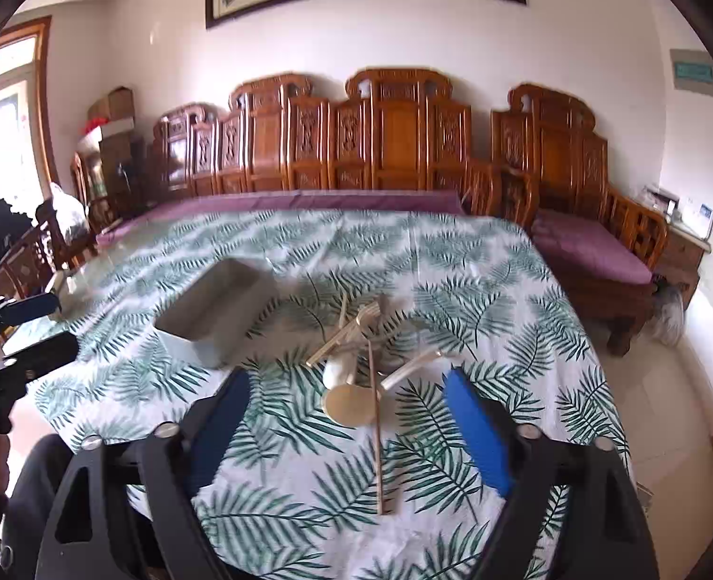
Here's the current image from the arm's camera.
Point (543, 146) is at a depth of 42.8 in.
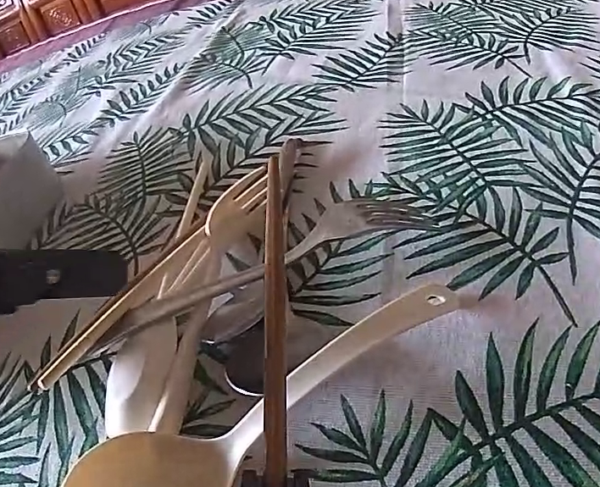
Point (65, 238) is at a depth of 12.5 in.
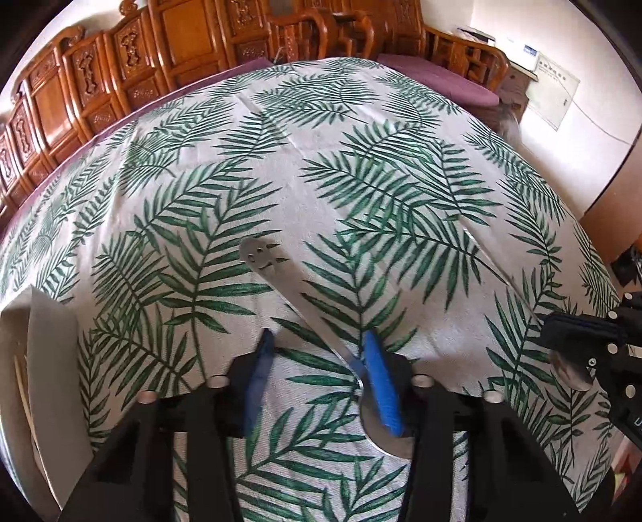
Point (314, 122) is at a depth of 9.1 in.
